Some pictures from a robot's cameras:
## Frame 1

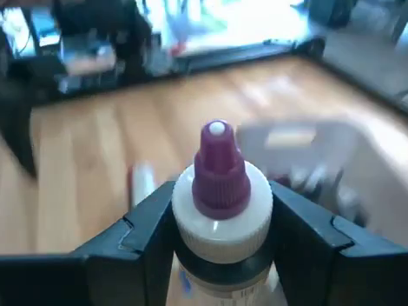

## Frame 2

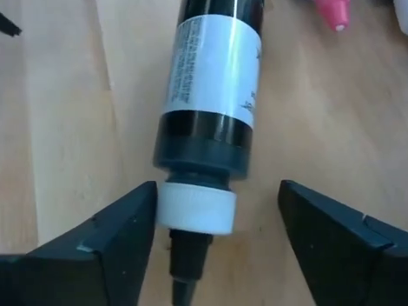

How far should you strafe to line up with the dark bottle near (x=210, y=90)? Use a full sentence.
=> The left/right displacement of the dark bottle near (x=210, y=90) relative to the tool tip is 0.007 meters to the left.
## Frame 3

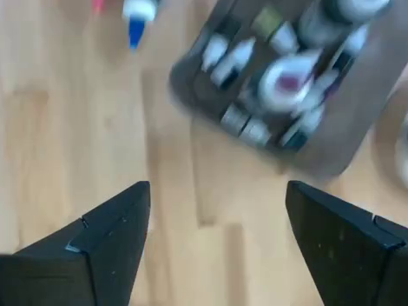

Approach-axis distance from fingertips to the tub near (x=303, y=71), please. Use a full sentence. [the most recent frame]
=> Moving straight along its axis, the tool tip reaches the level of the tub near (x=303, y=71) after 0.163 meters.
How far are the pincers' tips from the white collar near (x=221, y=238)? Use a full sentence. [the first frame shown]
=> From the end effector fingertips to the white collar near (x=221, y=238) it is 0.034 meters.
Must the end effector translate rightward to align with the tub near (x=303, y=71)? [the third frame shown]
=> yes
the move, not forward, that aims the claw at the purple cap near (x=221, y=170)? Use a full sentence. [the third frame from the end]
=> In the plane normal to the approach direction, the tool must move to align with the purple cap near (x=221, y=170) by 0.005 meters to the left and 0.025 meters up.
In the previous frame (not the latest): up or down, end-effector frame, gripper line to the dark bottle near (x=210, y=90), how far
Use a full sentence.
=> On the wrist cam picture, the dark bottle near (x=210, y=90) is away from where the fingers aim, vertically, by 0.042 meters up.
